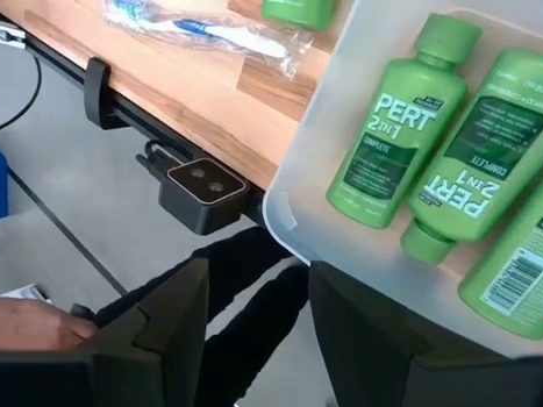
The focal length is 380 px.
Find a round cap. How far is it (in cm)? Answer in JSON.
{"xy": [449, 35], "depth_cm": 15.6}
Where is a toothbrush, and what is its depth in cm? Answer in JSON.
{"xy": [263, 45], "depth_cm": 22.8}
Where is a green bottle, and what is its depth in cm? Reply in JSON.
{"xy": [531, 280], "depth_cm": 15.8}
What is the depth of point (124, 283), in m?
1.913
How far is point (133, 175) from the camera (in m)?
1.615
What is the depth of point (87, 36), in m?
0.349
